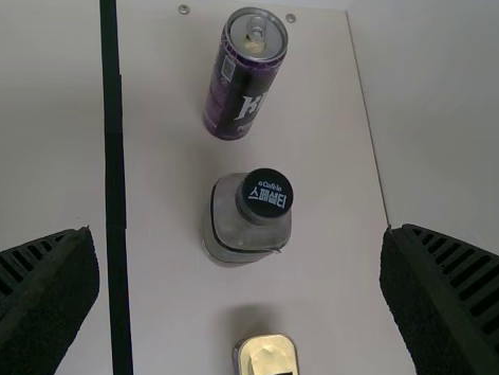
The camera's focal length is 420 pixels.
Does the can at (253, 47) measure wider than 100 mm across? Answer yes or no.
no
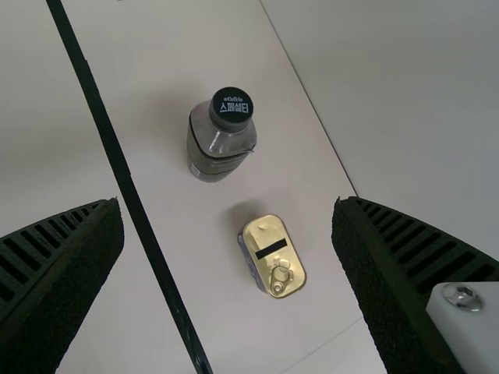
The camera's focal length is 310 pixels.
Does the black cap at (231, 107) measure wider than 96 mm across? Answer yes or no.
no
